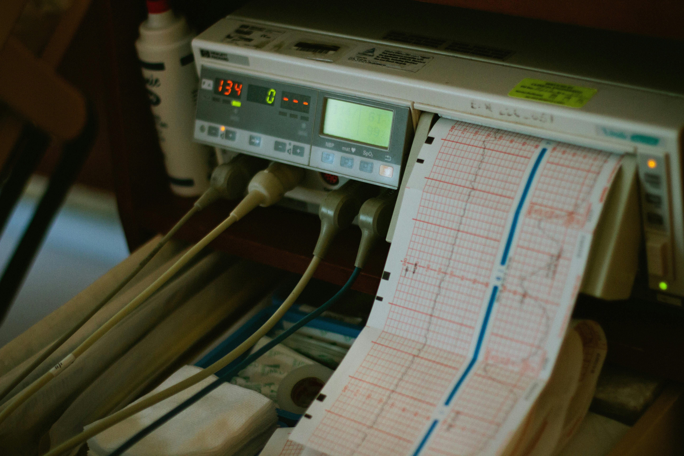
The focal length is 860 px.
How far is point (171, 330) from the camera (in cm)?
74.2
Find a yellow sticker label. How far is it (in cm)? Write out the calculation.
Location: (552, 92)
Edge pixels: (513, 88), (593, 95)
Apparent size = sqrt((593 - 513)^2 + (95 - 88)^2) = 80 px
Physical size: about 5.9 cm
Distance = focal length * physical size / apparent size = 860 * 5.9 / 80 = 63.4 cm
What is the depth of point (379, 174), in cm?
67.6
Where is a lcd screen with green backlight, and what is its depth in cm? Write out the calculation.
Location: (358, 122)
Edge pixels: (325, 114), (391, 130)
Apparent size = sqrt((391 - 325)^2 + (130 - 114)^2) = 68 px
Physical size: about 5.4 cm
Distance = focal length * physical size / apparent size = 860 * 5.4 / 68 = 68.3 cm
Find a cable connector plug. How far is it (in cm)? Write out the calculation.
Location: (374, 222)
Edge pixels: (356, 266), (388, 189)
Apparent size = sqrt((388 - 356)^2 + (266 - 189)^2) = 83 px
Physical size: about 6.8 cm
Distance = focal length * physical size / apparent size = 860 * 6.8 / 83 = 70.5 cm
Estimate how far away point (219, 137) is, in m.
0.740
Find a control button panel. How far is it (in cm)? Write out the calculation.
Location: (303, 126)
Edge pixels: (198, 101), (408, 148)
Apparent size = sqrt((408 - 198)^2 + (148 - 101)^2) = 215 px
Physical size: about 17.5 cm
Distance = focal length * physical size / apparent size = 860 * 17.5 / 215 = 70.0 cm
